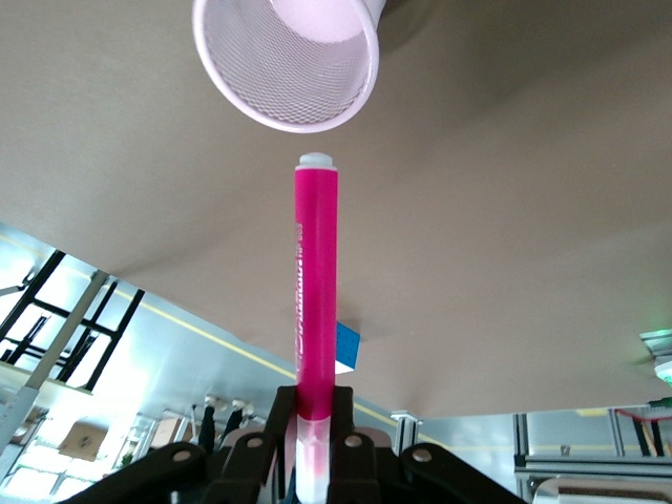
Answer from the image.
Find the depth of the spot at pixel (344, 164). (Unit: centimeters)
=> Roughly 37.2 cm from the viewpoint.
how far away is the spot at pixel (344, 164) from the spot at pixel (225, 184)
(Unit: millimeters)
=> 132 mm or so.
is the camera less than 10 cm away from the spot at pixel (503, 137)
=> no
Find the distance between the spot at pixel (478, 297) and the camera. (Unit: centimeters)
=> 51.3 cm from the camera.
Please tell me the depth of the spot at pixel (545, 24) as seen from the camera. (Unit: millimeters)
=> The depth is 251 mm.
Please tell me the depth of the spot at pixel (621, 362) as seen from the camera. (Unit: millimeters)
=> Looks like 589 mm.
